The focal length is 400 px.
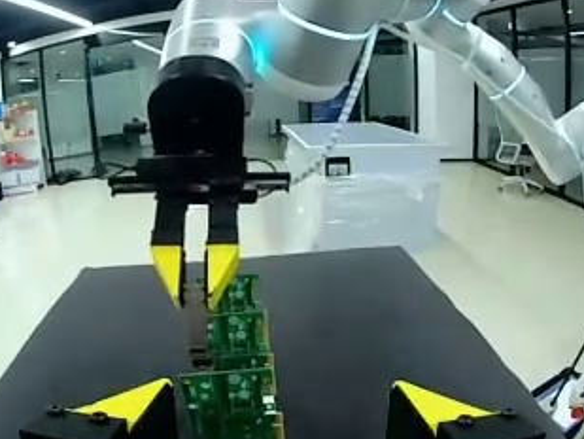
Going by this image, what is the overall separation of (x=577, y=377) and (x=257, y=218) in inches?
120.30

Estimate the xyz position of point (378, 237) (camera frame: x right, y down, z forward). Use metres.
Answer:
(0.573, 0.116, 2.586)

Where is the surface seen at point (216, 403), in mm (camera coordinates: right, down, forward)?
(-53, 129, 255)

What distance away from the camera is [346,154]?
7.997ft

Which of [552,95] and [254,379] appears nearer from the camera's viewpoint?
[254,379]

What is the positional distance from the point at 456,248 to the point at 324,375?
2565 mm

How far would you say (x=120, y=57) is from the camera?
5005 mm

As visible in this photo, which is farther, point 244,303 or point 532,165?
point 532,165

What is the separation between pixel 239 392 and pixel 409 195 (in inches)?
96.79

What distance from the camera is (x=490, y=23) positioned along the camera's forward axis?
470.4cm

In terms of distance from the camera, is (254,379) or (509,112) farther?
(509,112)

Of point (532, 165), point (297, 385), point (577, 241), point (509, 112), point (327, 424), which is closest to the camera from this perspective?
point (327, 424)

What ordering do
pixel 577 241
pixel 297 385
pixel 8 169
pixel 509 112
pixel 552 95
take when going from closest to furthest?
pixel 297 385 → pixel 509 112 → pixel 577 241 → pixel 552 95 → pixel 8 169

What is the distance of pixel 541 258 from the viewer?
2.50 metres

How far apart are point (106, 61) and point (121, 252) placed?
358.5 centimetres

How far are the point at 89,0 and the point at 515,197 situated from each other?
5.78 metres

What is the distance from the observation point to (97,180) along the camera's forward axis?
537.3cm

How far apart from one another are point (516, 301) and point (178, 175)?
7.390ft

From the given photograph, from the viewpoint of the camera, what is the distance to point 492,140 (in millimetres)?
5049

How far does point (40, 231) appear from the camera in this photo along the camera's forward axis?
3.41 m

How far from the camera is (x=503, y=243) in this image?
111.10 inches

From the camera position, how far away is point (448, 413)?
3.21 inches

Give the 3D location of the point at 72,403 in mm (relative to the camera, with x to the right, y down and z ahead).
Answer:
(-267, 220, 392)
